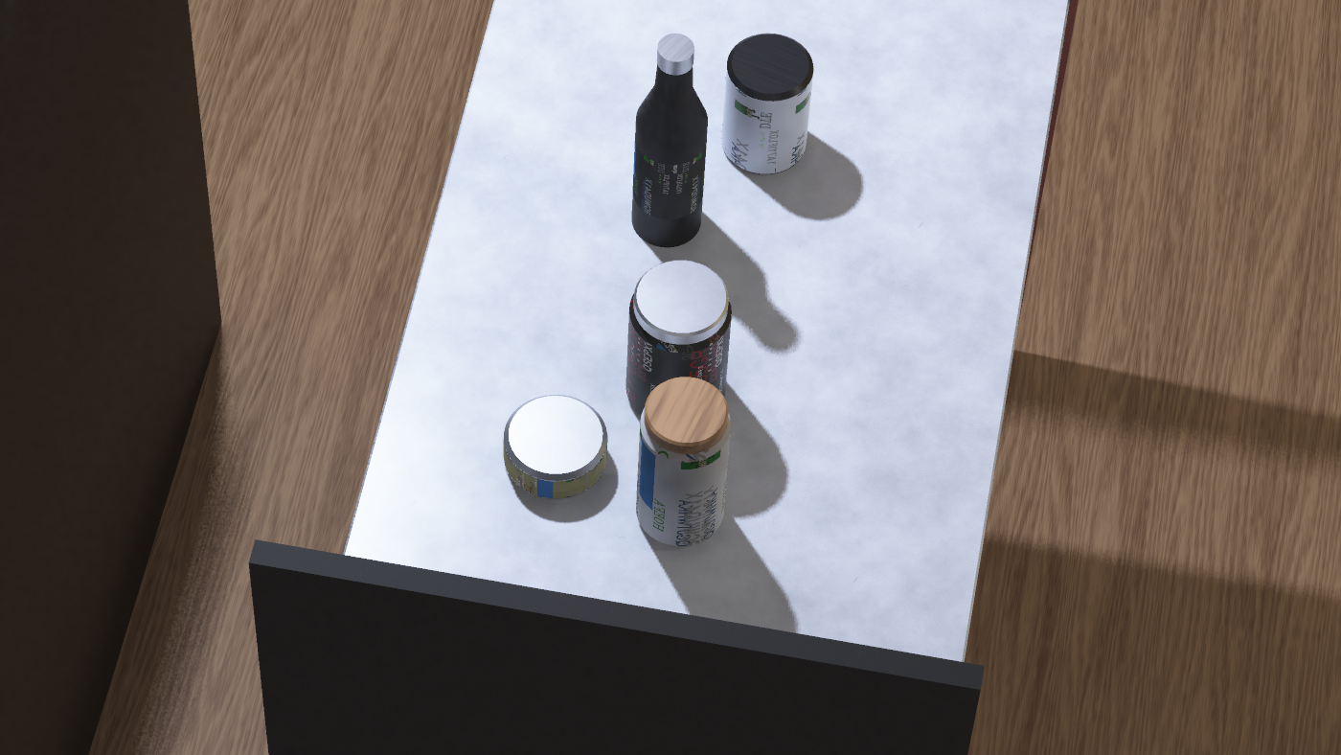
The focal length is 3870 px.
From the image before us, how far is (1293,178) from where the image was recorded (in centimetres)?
433.2

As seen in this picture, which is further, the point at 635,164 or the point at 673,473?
the point at 635,164

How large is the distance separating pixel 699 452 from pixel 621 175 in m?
0.404

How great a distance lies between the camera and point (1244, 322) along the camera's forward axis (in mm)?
4216

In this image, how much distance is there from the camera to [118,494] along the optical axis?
3796 millimetres

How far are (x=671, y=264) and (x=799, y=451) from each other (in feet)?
0.641

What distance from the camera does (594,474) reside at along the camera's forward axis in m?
3.151

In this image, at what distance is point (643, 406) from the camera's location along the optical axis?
3187 mm

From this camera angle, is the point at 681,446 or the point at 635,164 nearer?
the point at 681,446

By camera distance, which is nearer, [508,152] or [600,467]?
[600,467]

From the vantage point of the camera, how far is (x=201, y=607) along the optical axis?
3.964m

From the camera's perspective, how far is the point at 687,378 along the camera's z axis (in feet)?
10.006

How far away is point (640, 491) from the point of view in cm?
310.6

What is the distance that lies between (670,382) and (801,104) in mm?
359

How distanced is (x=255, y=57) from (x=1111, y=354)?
1025 millimetres

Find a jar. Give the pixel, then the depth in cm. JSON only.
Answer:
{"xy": [677, 329], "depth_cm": 309.5}

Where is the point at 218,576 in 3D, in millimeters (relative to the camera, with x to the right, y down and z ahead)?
(-466, 205, 3986)

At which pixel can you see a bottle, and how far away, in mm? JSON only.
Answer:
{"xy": [670, 150], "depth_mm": 3200}

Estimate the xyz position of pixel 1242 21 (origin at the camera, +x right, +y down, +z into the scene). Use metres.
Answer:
(0.660, -0.411, 4.462)
